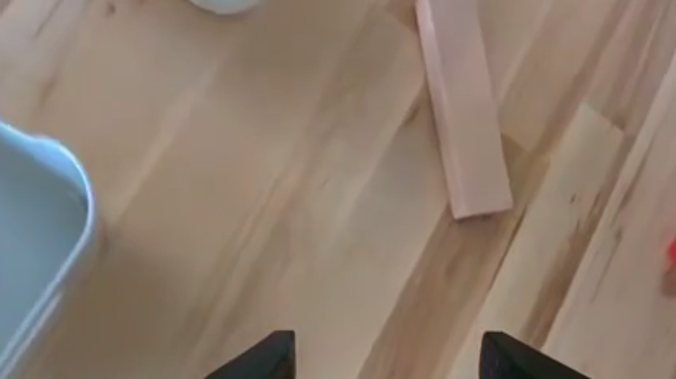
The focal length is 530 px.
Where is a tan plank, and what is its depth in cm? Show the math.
Position in the image: (464, 102)
Edge pixels: (433, 105), (492, 94)
Size in the image = sqrt((492 - 433)^2 + (105 - 94)^2) = 60 px
Physical size: about 3.2 cm
Distance from the camera = focal length * physical size / size in the image = 530 * 3.2 / 60 = 28.3 cm
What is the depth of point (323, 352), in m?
0.259
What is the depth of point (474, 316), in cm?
28.2
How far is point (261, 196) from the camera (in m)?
0.254
